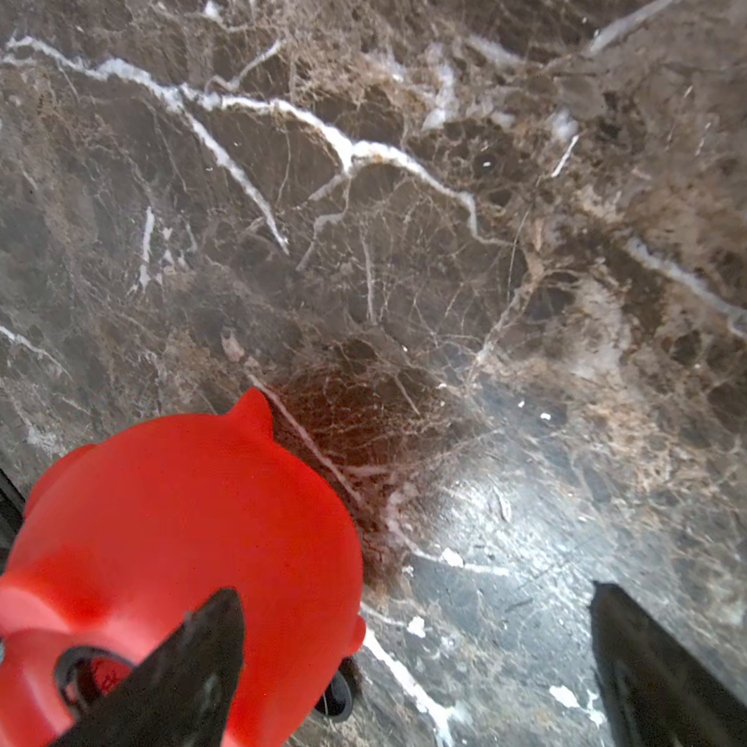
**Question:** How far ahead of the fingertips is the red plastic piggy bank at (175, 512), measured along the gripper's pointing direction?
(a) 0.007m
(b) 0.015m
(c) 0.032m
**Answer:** c

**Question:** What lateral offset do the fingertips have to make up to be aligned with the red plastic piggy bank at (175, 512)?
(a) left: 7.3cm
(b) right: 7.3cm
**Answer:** a

